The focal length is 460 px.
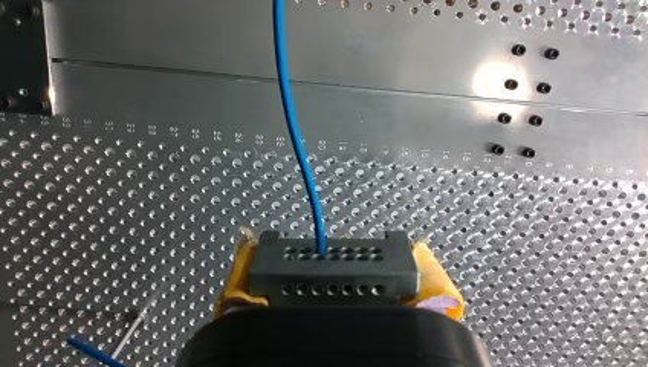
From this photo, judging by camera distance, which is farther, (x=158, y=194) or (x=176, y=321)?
(x=176, y=321)

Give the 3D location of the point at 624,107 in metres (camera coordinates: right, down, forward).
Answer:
(0.277, -0.082, 0.428)

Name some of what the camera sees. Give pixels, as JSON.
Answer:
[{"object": "connector", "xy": [333, 271]}]

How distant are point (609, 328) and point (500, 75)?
1.008 feet

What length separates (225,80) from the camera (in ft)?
1.38

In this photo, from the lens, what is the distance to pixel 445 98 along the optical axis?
0.42 metres

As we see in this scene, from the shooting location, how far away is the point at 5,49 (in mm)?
407

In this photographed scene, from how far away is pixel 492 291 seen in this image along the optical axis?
0.49 meters

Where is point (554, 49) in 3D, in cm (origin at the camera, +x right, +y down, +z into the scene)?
(20.1, -12.9, 40.8)

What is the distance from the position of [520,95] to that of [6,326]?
579 millimetres

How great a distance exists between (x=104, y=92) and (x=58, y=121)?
0.175ft

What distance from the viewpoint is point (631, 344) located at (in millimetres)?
510

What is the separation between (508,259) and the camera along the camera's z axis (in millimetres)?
477

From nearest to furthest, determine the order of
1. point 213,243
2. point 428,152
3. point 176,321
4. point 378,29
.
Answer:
point 378,29, point 428,152, point 213,243, point 176,321

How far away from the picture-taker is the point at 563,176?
1.475 feet

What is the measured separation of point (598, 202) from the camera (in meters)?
0.46

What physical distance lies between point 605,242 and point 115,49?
0.51 m

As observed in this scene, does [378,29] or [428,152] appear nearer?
[378,29]
